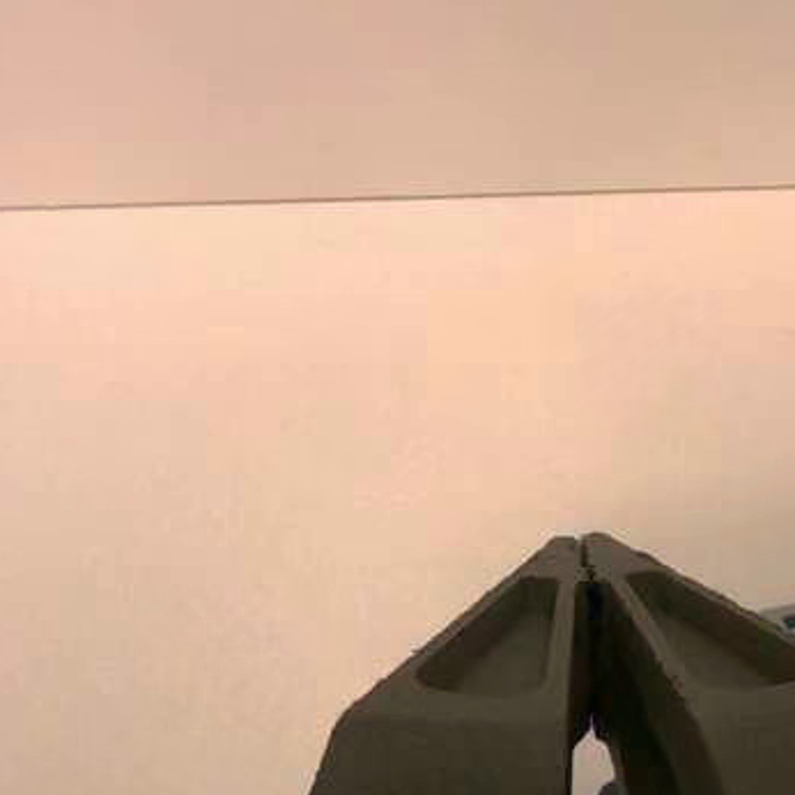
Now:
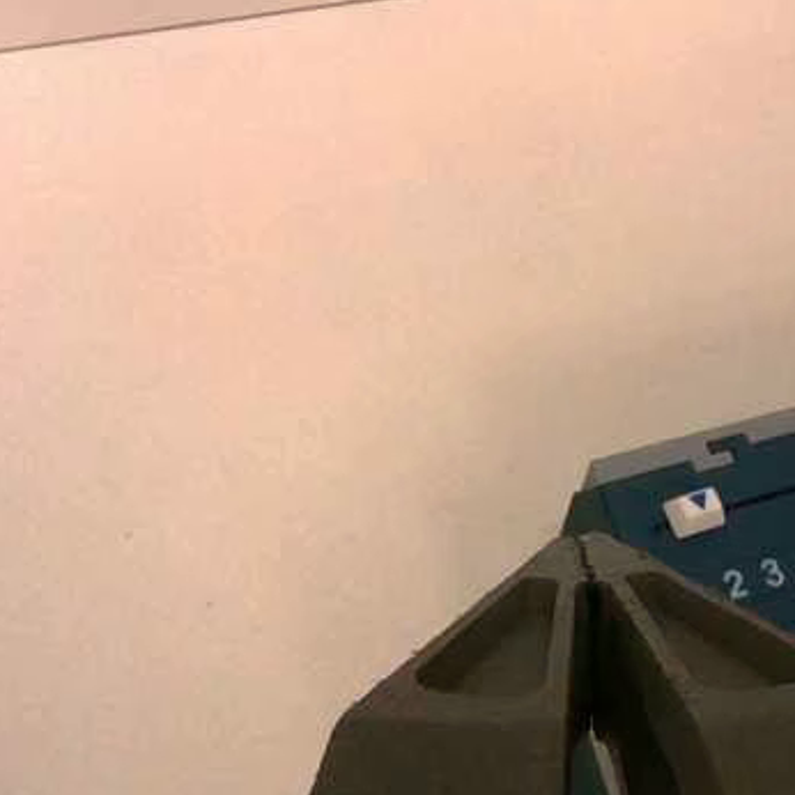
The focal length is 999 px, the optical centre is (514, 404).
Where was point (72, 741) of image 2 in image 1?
out of view
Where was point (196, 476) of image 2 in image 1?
[329, 573]
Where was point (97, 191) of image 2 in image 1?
[273, 312]
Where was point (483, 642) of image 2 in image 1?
on the gripper
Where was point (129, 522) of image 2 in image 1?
[264, 606]
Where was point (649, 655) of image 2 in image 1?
on the gripper
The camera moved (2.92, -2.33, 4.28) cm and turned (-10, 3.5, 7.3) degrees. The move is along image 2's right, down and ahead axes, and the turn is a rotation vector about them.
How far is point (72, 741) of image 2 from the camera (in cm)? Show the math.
In image 1: out of view, so can't triangulate
Depth: about 40.6 cm
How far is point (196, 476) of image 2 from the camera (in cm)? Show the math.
In image 1: (329, 573)
Lens distortion: small
Corrected for the turn = (329, 573) rotated by (10, -3.5, -7.3) degrees = (281, 424)
Shift in x = 281 - 196 = 85 px
Pixels from centre = 281 - 514 = -233 px
Depth = (focal length * move right - pixels from centre * move ahead) / shift = (999 * 2.92 - (-233) * 4.28) / 85 = (2917.08 - (-997.24)) / 85 = 3914.32 / 85 = 46.1 cm
